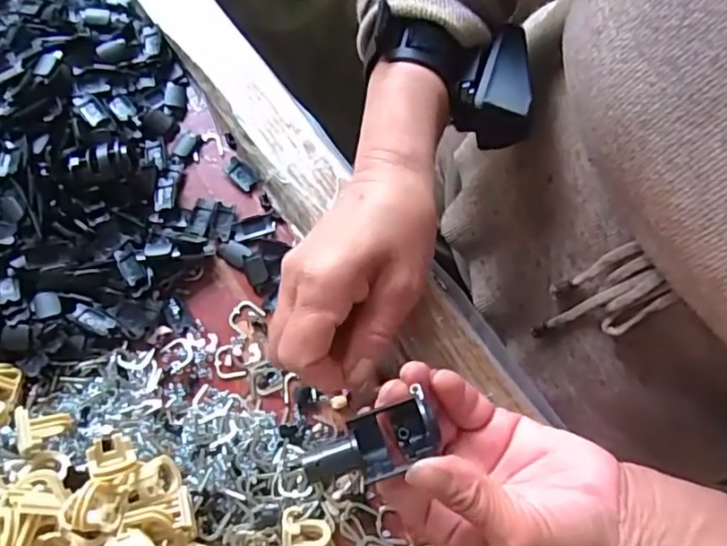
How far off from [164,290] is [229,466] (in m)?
0.110

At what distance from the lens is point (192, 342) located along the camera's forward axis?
33.3 cm

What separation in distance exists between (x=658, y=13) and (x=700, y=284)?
0.104 m

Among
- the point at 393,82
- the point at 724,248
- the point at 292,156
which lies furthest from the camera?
the point at 292,156

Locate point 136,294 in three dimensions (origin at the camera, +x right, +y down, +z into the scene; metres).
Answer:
(-0.131, 0.012, 0.332)

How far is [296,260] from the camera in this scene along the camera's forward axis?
0.849 ft

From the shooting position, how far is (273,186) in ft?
1.172

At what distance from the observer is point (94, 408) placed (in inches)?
12.03

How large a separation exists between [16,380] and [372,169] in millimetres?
217

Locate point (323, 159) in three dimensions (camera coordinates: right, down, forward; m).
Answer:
(-0.024, -0.069, 0.353)

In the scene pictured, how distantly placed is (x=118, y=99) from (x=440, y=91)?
0.683 ft

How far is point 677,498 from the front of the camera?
0.825 feet

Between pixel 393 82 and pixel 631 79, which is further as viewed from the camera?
pixel 393 82

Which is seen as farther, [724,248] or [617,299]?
[617,299]

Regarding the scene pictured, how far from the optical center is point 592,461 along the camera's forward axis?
25.1 centimetres

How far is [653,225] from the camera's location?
0.242 m

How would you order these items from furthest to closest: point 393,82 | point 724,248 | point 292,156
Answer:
1. point 292,156
2. point 393,82
3. point 724,248

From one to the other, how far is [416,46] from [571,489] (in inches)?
8.59

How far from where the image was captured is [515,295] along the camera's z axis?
0.378m

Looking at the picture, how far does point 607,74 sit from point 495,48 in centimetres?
10.1

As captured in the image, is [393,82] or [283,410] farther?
[283,410]

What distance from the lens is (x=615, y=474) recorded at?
24.8 cm

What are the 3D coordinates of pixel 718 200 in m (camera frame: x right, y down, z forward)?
(0.127, -0.026, 0.212)
